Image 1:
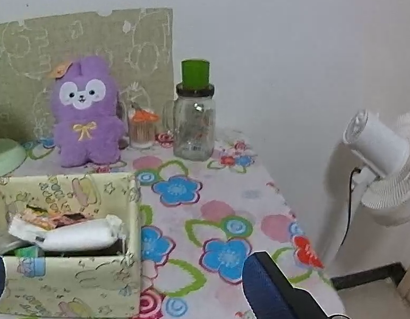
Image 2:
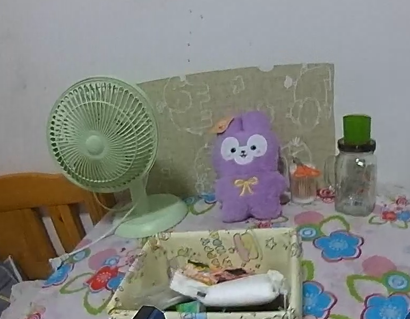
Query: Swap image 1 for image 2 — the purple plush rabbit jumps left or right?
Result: Right.
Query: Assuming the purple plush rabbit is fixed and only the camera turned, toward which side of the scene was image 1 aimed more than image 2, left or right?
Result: Right.
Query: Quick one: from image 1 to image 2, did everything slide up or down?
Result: Down.
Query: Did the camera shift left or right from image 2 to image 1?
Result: Right.
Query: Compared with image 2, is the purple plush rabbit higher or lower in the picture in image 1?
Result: Higher.
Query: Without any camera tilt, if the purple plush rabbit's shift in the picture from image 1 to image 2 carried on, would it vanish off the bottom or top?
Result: Bottom.
